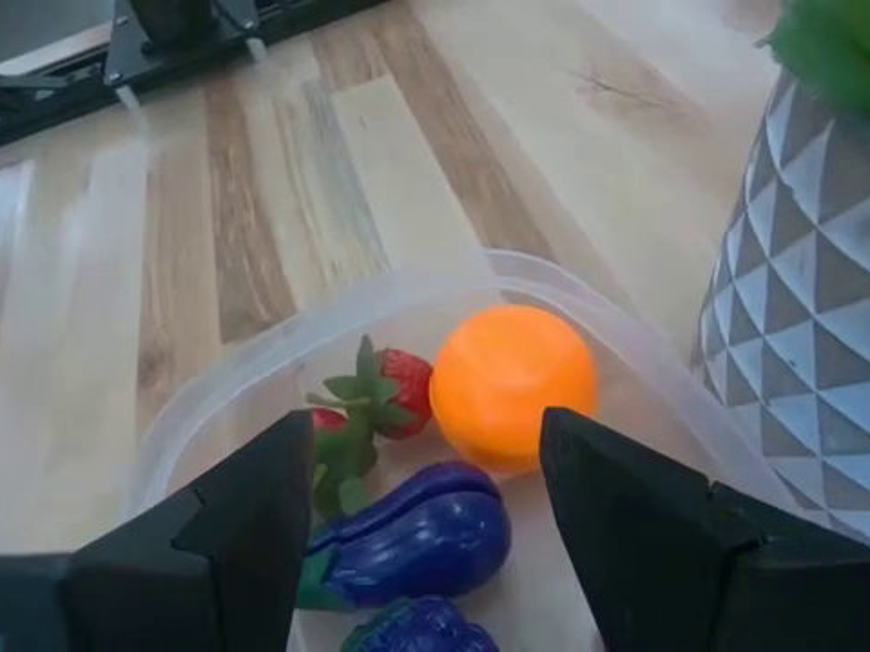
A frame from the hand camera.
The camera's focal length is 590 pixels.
Input: How far must the arm move sideways so the gripper is aligned with the small round orange toy fruit? Don't use digits.
Output: Right: three centimetres
Input: Question for the scene: gripper goes 9 centimetres ahead in its facing direction — is the small round orange toy fruit still beyond it? True or false?
Output: False
